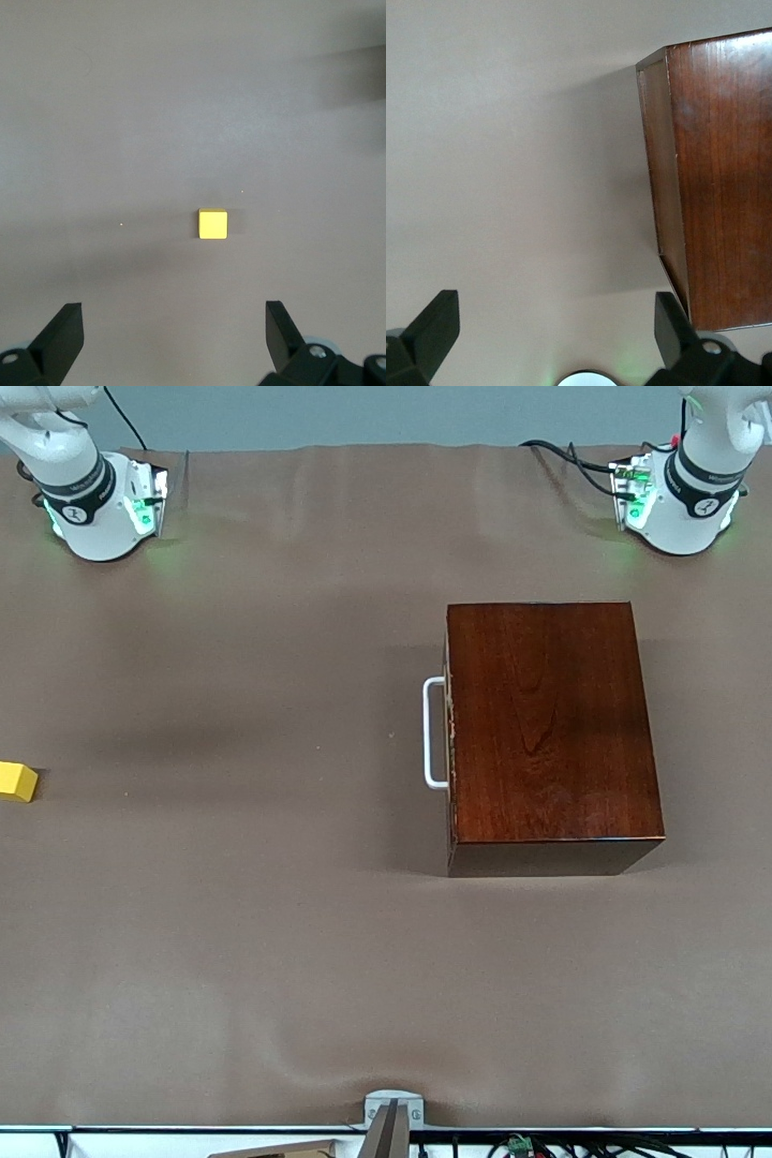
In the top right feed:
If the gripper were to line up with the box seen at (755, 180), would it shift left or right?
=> right
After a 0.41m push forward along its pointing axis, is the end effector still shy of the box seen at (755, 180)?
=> no
